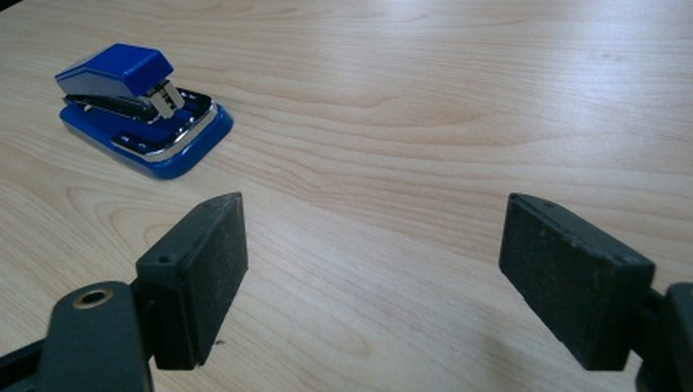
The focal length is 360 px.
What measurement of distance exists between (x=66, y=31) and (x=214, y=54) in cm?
23.5

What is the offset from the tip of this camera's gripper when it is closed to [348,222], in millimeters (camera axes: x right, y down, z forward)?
(-7, 5, 44)

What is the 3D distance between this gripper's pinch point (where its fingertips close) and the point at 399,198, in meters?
0.050

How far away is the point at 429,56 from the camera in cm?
22.6

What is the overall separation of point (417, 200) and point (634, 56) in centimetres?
14.8

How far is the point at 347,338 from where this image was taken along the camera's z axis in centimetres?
12.5

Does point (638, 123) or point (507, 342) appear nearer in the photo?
point (507, 342)

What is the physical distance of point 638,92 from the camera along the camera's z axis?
172mm

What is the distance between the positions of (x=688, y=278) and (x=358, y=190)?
0.123 m

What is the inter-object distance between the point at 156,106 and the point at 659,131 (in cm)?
23.8

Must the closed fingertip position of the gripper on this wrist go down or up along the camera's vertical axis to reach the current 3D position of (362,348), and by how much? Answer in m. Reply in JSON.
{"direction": "down", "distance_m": 0.046}

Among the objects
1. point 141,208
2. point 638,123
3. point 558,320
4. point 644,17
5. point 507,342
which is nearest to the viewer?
point 558,320

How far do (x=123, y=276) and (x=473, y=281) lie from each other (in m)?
0.151

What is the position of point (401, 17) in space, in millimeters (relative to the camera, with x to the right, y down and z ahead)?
(42, -134, 266)

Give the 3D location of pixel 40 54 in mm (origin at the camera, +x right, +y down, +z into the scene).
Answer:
(-311, -143, 359)

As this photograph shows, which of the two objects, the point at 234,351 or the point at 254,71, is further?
the point at 254,71

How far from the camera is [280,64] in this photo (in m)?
0.255

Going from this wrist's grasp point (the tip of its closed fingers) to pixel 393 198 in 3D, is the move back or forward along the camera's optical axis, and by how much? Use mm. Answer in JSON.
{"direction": "forward", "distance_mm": 48}

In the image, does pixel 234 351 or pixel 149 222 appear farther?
pixel 149 222

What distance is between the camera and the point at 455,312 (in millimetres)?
124

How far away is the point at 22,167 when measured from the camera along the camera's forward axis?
0.772ft

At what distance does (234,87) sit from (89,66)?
3.33 inches

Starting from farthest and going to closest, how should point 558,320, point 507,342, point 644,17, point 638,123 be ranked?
1. point 644,17
2. point 638,123
3. point 507,342
4. point 558,320

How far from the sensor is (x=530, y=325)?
117 millimetres

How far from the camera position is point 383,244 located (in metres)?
0.146

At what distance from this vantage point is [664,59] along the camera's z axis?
18.3 cm

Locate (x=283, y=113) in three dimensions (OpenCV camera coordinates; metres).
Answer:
(-0.038, -0.050, 0.217)
